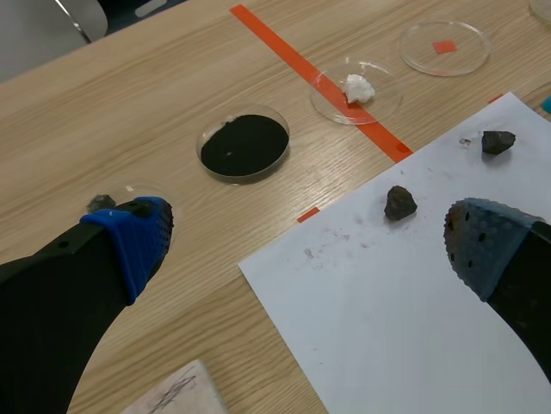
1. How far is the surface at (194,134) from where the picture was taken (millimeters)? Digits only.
340
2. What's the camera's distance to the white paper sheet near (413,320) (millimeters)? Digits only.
230
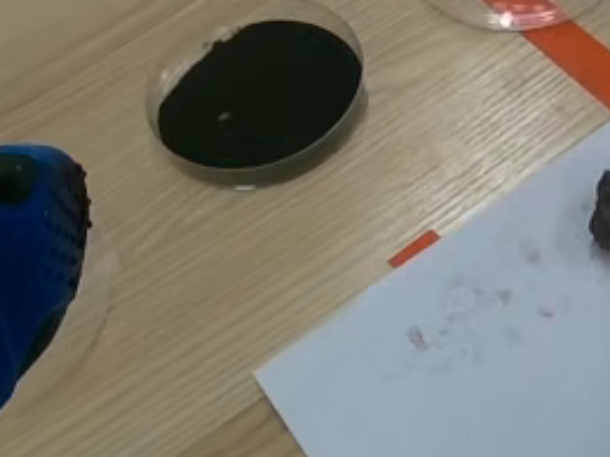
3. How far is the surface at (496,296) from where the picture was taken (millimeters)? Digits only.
306
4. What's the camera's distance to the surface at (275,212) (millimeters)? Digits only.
344
